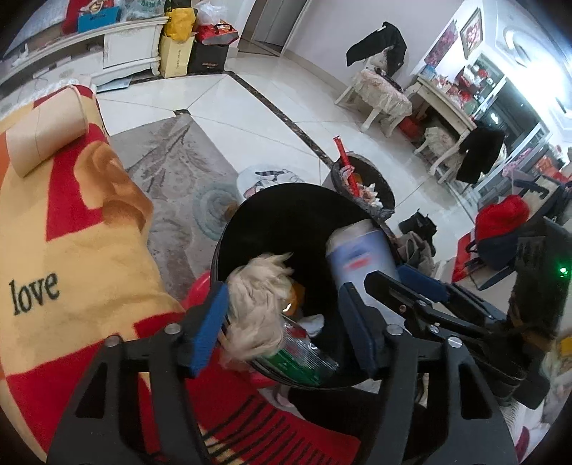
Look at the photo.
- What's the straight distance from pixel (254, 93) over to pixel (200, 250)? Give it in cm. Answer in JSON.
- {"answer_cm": 126.1}
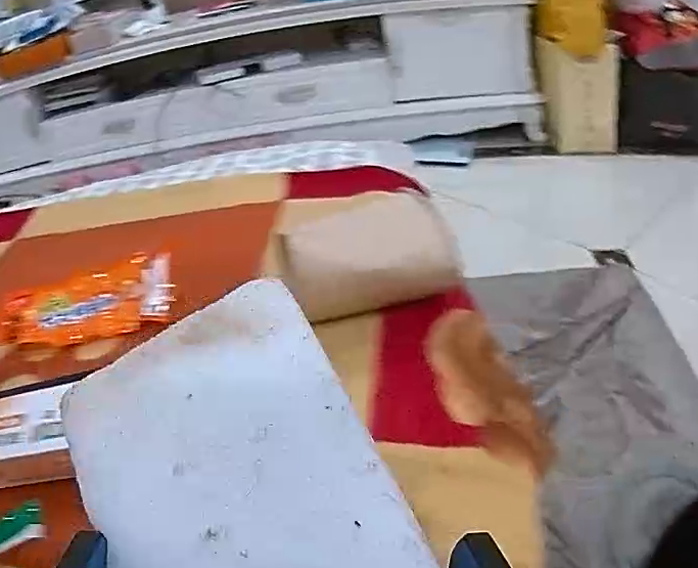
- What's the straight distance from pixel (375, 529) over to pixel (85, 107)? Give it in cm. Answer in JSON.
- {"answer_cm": 198.7}
